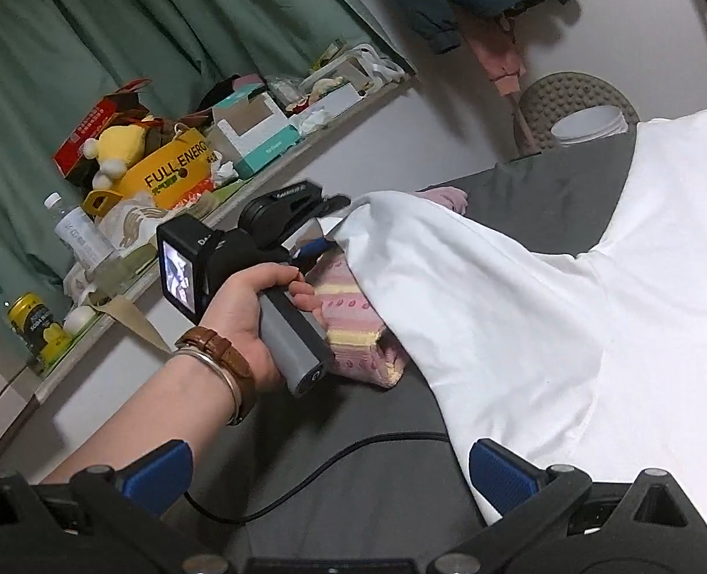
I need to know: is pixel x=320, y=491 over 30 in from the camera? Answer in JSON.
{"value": false}
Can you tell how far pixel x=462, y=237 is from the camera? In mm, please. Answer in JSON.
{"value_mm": 305}
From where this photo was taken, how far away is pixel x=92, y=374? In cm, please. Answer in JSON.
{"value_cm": 56.2}
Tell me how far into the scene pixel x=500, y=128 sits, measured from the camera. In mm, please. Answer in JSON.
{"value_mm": 1601}
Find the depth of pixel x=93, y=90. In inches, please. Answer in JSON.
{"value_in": 43.8}
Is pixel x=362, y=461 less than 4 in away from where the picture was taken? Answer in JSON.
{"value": false}
